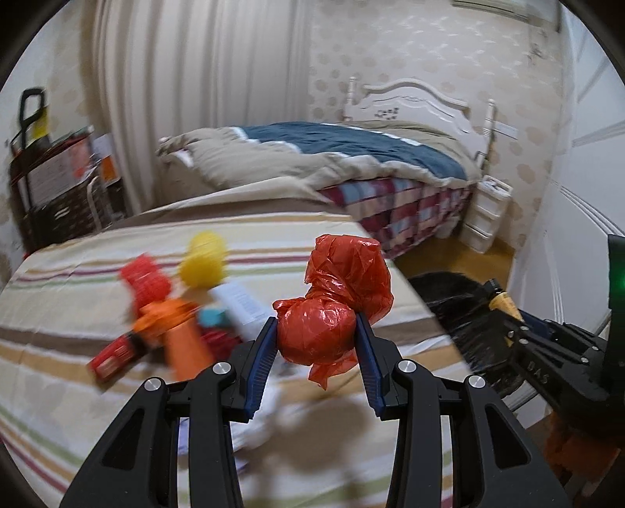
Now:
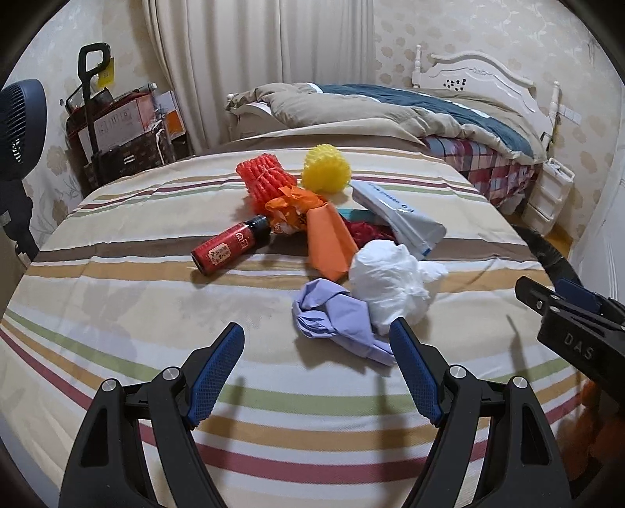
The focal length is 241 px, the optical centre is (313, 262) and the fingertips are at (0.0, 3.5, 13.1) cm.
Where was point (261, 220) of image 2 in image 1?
[135, 335]
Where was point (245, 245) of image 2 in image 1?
[128, 357]
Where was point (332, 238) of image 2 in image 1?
[188, 356]
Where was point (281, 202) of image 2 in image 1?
[145, 322]
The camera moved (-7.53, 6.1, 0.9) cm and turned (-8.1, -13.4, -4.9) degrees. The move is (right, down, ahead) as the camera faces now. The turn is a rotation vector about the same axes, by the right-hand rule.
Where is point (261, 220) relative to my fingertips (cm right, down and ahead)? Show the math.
Match in image 1: (135, 335)
Lens distortion: too large to triangulate
Estimated depth ≈ 20.0 cm
Right of the camera ≈ -4.5 cm
Down from the camera ≈ -3.6 cm
Offset = (right, down, depth) − fingertips = (-4.5, -3.6, 20.0) − (0.0, 3.5, 13.1) = (-4.5, -7.1, 6.9) cm
Would closing now pinch that exact spot? no
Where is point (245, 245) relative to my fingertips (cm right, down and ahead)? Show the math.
Match in image 1: (128, 357)
Lens distortion: too large to triangulate
Estimated depth ≈ 19.1 cm
Right of the camera ≈ -5.6 cm
Down from the camera ≈ -1.4 cm
Offset = (right, down, depth) − fingertips = (-5.6, -1.4, 19.1) − (0.0, 3.5, 13.1) = (-5.6, -4.9, 6.0) cm
Would closing now pinch that exact spot? no
